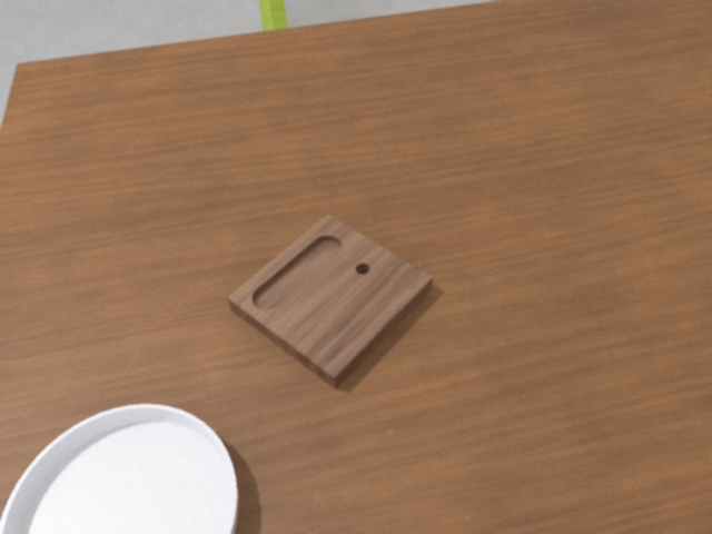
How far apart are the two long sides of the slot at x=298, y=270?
1.6 centimeters.
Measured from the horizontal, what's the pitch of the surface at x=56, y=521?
0°.
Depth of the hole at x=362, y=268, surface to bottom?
0.7 centimeters.
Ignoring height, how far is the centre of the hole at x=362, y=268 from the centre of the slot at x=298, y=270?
3.3 centimeters.
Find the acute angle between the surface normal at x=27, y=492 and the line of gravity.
82°.
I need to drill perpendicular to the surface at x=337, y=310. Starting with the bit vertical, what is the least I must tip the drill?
0°.
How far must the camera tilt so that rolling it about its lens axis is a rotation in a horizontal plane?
40°.
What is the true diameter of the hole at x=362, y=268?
0.8 centimeters.
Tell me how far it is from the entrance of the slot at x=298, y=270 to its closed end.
0.4 centimeters.
